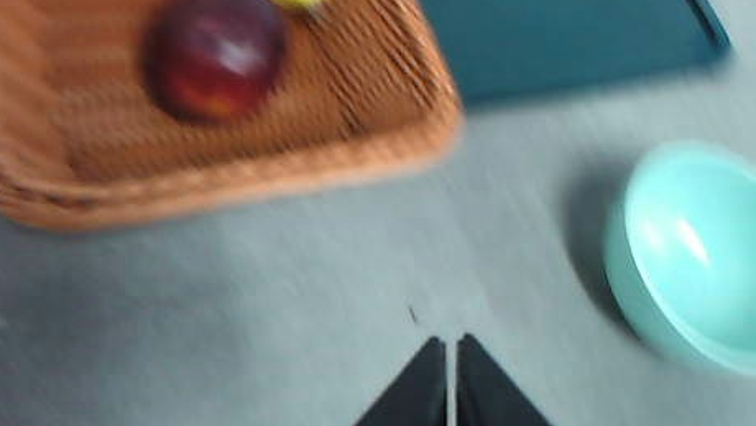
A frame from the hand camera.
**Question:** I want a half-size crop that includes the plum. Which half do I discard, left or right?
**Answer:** right

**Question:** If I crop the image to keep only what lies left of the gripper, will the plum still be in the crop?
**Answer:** yes

